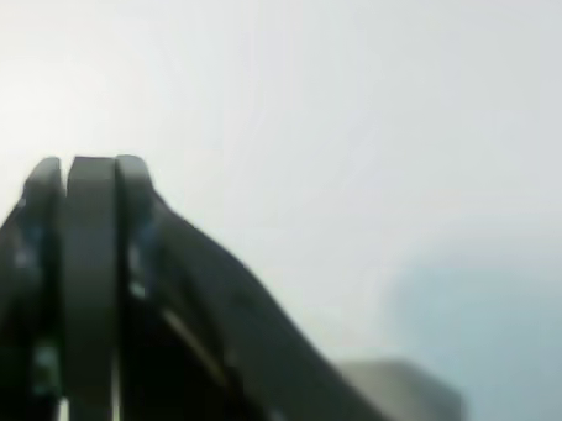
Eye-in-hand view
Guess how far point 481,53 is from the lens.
Roughly 13.6 centimeters.
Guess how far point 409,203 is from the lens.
Roughly 13.8 centimeters.
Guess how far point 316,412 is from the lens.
Roughly 6.7 centimeters.
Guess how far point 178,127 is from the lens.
Roughly 15.3 centimeters.
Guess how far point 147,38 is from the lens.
Roughly 15.6 centimeters.
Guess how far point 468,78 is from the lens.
Roughly 13.6 centimeters.
